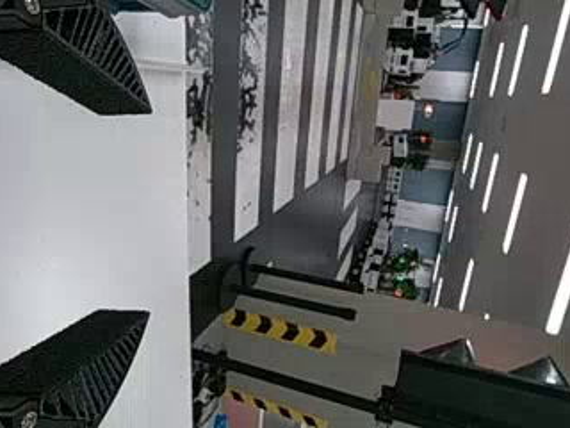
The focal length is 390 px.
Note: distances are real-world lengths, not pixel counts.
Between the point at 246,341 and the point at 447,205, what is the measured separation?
42.030ft

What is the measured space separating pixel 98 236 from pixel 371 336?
236.3 centimetres

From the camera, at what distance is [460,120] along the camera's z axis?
522.34 inches

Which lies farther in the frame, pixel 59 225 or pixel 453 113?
pixel 453 113

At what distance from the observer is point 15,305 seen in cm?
37.3

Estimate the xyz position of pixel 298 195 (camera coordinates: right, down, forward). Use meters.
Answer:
(0.142, -0.196, 4.041)

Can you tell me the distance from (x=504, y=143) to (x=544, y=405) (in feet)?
22.78

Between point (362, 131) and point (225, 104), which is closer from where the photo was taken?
point (225, 104)

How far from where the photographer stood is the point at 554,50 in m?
5.16

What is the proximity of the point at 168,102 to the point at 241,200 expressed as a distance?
2152mm

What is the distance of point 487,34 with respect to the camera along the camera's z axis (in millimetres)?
11649

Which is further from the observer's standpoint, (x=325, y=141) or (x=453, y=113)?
(x=453, y=113)

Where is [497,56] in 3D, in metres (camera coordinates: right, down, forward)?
(5.261, -3.901, 9.417)

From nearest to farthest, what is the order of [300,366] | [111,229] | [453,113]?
[111,229] → [300,366] → [453,113]

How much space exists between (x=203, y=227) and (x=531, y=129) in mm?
5599

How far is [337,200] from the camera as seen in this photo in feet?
20.69

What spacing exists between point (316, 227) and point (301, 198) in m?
1.03

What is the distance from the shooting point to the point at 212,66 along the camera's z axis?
6.728 ft

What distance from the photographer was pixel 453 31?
494.86 inches

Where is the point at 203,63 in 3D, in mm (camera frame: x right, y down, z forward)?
(-412, -768, 1962)

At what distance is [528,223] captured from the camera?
5.18 meters

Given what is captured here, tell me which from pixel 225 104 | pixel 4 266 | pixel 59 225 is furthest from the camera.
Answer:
pixel 225 104

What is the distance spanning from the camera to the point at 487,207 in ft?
25.72
